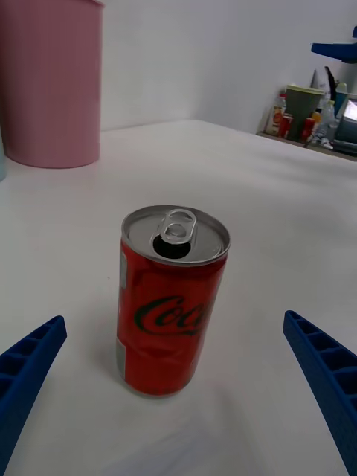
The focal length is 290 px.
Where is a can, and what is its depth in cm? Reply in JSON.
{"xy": [171, 273], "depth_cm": 12.3}
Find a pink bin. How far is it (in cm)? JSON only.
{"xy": [50, 67], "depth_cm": 37.8}
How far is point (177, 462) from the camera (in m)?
0.144
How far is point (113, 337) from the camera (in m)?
0.201
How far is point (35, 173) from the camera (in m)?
0.424
